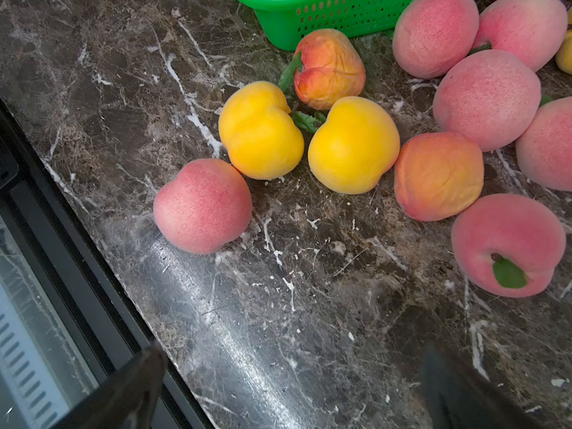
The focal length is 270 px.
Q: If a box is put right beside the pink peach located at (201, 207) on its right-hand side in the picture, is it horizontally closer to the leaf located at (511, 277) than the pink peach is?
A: yes
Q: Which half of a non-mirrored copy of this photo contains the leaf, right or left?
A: right
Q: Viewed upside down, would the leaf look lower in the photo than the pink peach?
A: no
